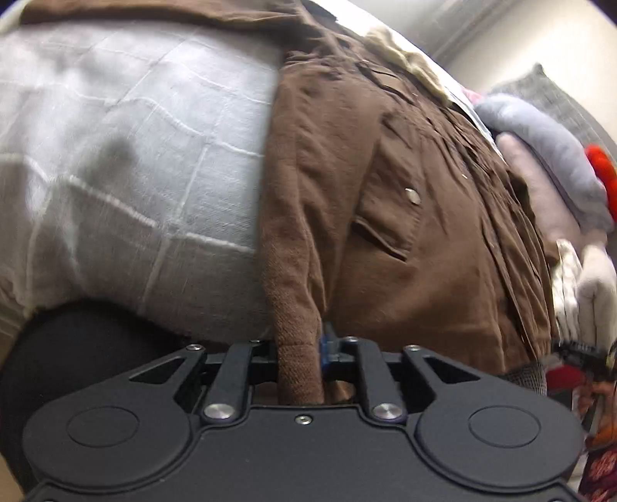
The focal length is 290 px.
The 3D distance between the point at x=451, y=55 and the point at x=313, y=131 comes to 286cm.
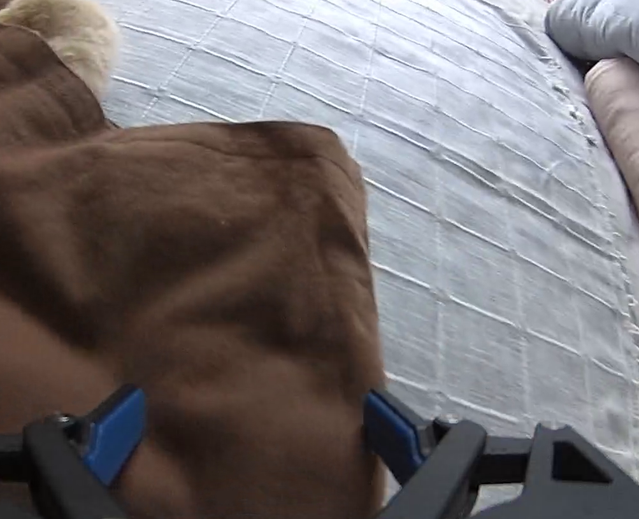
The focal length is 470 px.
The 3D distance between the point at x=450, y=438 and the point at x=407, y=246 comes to 23cm.
